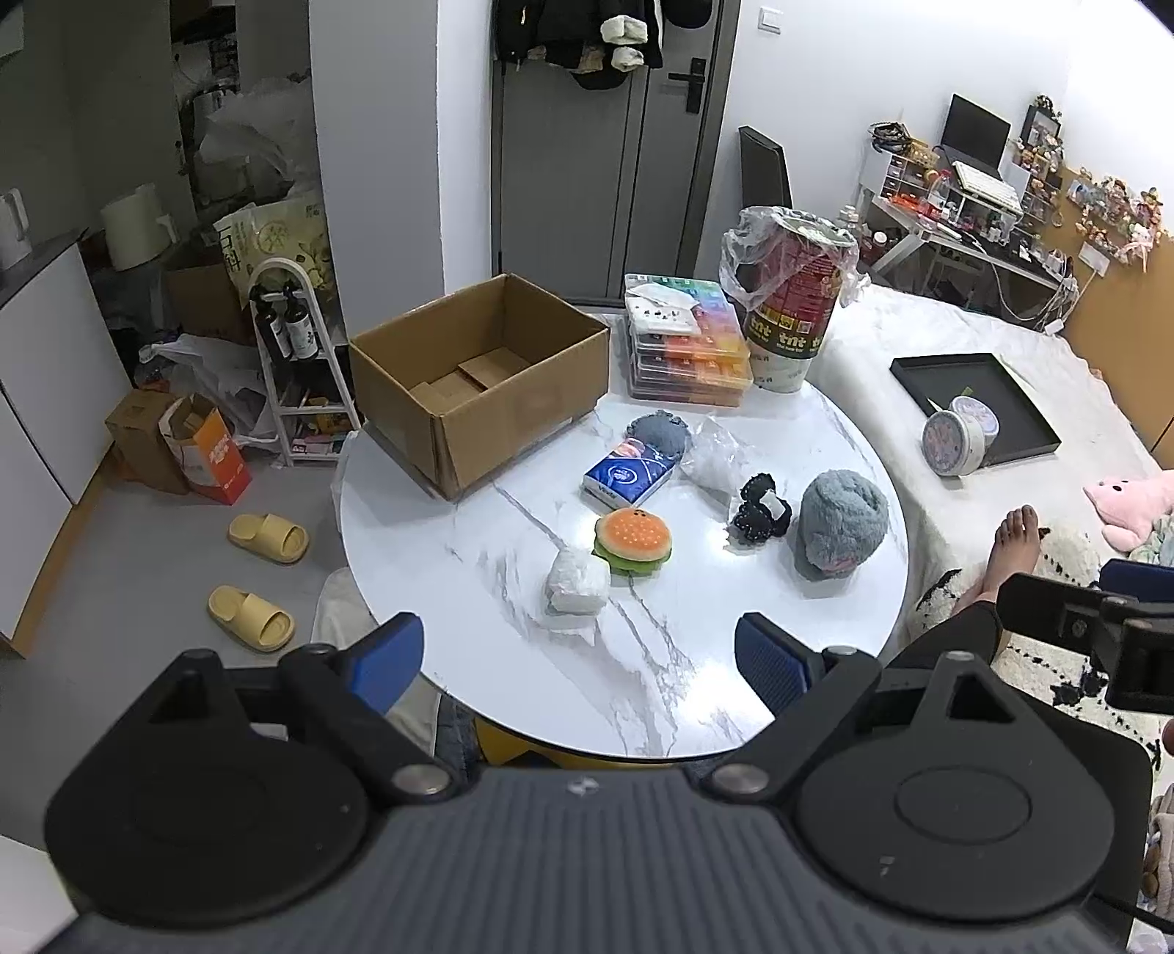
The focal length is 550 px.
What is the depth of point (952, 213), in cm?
146.7
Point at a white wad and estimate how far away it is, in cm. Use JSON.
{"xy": [577, 583], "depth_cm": 39.2}
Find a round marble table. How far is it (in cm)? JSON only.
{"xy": [660, 690], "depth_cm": 37.0}
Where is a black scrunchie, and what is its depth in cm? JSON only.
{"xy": [759, 509], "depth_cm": 46.6}
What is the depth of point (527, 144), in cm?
164.0
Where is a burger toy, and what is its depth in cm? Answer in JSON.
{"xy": [632, 539], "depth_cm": 42.1}
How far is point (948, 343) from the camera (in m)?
1.316
